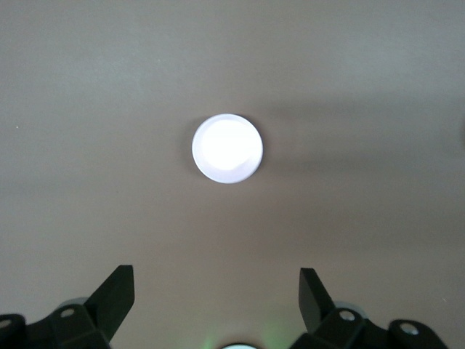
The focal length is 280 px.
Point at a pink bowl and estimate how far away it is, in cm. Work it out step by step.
Location: (227, 147)
Endpoints: (191, 148), (263, 148)
Span in pixels = 263 - 191 = 72 px
Actual span ≈ 12.8 cm
Depth = focal length * actual span / span in pixels = 280 * 12.8 / 72 = 49.8 cm
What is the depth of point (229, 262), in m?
0.588
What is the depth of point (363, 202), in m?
0.557
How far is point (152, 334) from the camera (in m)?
0.638
